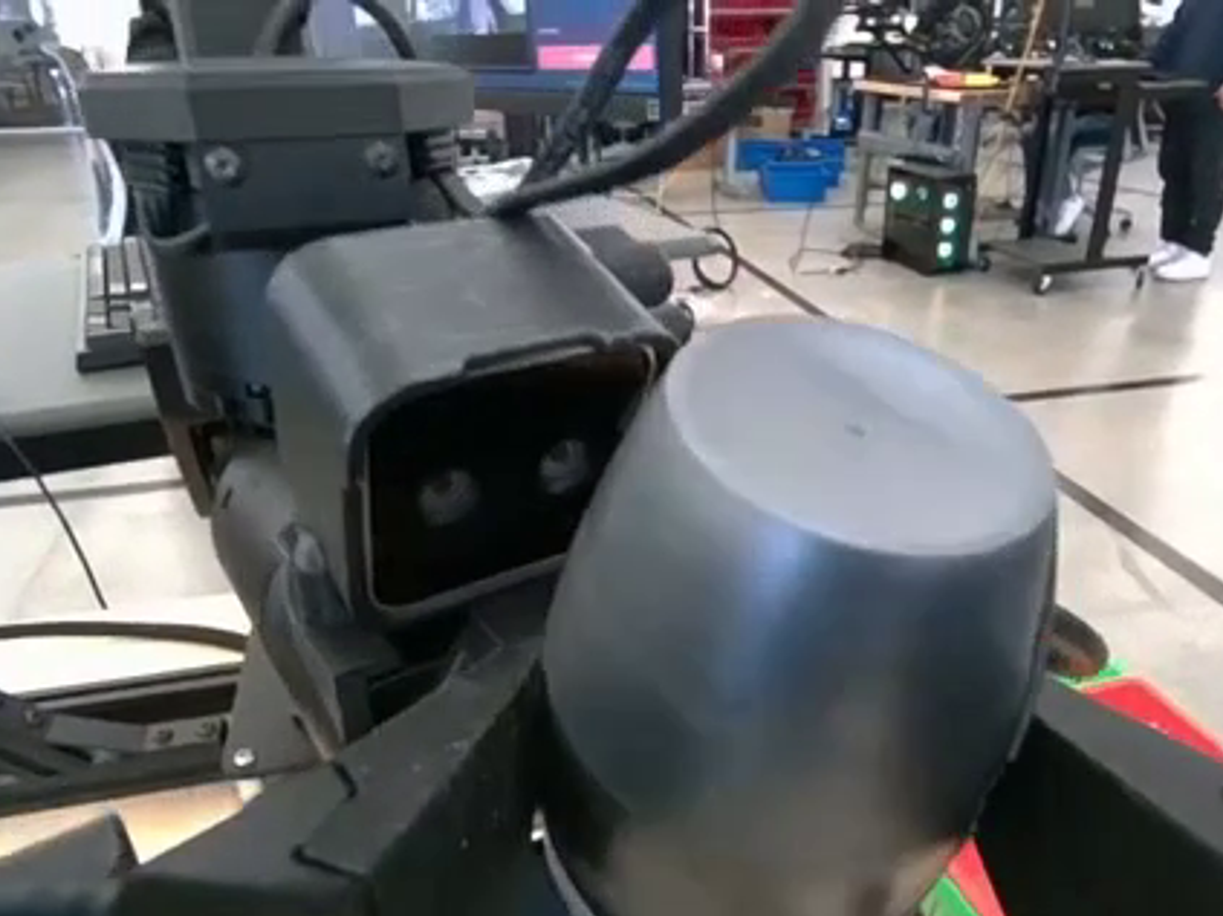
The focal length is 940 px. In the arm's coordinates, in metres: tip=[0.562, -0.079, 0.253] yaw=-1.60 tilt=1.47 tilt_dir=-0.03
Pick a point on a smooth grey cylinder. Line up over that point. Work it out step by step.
Smooth grey cylinder: pixel (796, 637)
Going straight down, the gripper lands at: (749, 684)
Gap right in the picture: about 0.001 m
Gap up in the picture: about -0.027 m, after correcting for the viewing angle (in raw pixels, the point is above the landing spot)
Picture right, in the arm's axes = (cos(yaw), sin(yaw)) = (cos(-1.60), sin(-1.60)) = (-0.029, -1.000)
Picture up, in the arm's axes = (-sin(yaw), cos(yaw)) = (1.000, -0.029)
Move = gap right * picture right + gap up * picture up = 0.001 * (-0.029, -1.000) + (-0.027) * (1.000, -0.029) = (-0.027, 0.000) m
Goal = tip + move = (0.562, -0.079) + (-0.027, 0.000) = (0.535, -0.079) m
Distance to move = sqrt((-0.027)^2 + 0.000^2) = 0.027 m
Lined up before moving (within 0.02 m)? 0.027 >= 0.02, so no
